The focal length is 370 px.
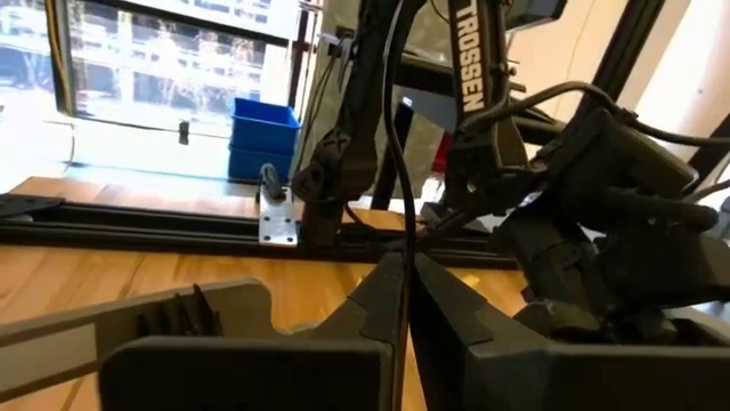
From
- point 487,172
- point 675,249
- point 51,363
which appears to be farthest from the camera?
point 487,172

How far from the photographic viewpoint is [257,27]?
2.674m

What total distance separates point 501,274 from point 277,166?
201.0 cm

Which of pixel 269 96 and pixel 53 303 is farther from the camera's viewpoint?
pixel 269 96

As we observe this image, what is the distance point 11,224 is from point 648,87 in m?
3.653

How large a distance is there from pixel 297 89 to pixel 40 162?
167.4 cm

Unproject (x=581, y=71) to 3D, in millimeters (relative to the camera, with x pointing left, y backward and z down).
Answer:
(-1588, -2734, -1028)

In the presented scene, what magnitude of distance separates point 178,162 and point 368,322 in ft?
8.864

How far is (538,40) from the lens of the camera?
255.5 centimetres

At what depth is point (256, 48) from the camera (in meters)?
2.724

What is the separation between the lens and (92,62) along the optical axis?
2.466m

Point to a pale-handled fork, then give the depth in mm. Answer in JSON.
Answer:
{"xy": [171, 320], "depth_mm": 111}

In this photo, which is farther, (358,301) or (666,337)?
(666,337)

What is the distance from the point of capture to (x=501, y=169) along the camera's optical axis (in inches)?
11.48

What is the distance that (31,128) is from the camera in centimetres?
235.1

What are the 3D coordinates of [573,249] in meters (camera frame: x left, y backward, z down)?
(-0.145, -0.260, 0.029)

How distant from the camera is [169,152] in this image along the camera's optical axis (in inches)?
100.58

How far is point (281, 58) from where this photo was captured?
2802 millimetres
